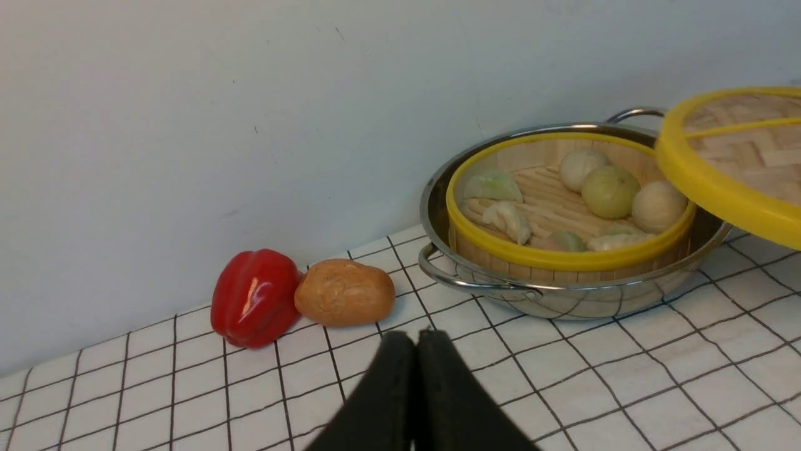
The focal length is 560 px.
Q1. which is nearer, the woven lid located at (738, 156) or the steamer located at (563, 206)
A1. The woven lid

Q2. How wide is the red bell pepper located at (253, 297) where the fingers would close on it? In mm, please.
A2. Approx. 76 mm

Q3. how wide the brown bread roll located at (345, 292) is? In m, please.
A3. Approx. 0.088 m

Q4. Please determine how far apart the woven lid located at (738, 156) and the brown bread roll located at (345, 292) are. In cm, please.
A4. Approx. 31.9 cm

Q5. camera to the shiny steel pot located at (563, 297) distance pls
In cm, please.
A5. Approx. 44.9 cm

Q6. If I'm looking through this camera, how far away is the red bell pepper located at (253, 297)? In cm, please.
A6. Approx. 51.0 cm

